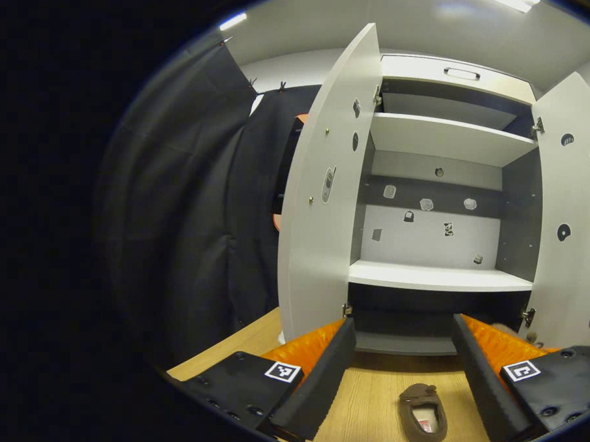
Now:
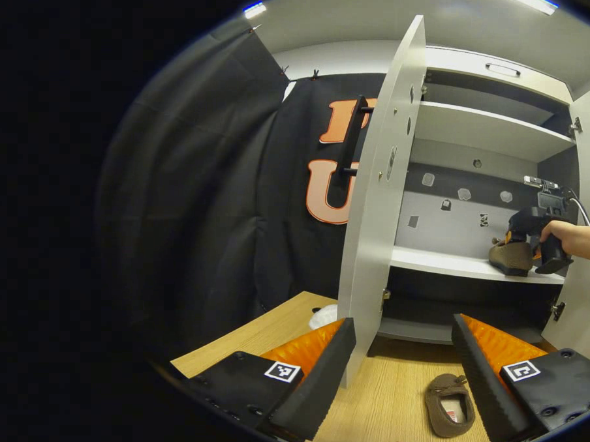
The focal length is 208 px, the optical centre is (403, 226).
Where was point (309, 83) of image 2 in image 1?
[275, 96]
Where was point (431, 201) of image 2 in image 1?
[393, 213]
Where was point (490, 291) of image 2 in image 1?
[457, 301]
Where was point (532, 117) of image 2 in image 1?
[494, 120]
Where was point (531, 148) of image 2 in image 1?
[493, 153]
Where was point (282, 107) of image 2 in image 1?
[249, 122]
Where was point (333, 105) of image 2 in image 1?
[299, 119]
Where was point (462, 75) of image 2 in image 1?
[419, 83]
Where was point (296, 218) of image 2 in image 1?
[265, 235]
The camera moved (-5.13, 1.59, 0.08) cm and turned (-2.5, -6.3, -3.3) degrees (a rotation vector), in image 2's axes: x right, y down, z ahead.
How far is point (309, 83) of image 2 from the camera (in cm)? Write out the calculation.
Same point in image 1: (275, 96)
Lens distortion: too large to triangulate
Depth ≈ 83.6 cm
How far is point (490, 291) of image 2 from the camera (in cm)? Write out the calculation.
Same point in image 1: (457, 301)
Lens distortion: too large to triangulate
Depth ≈ 66.9 cm
